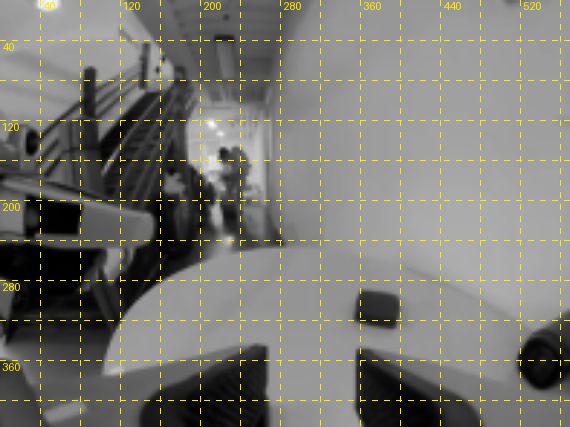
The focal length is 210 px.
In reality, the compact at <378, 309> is 64 millimetres wide.
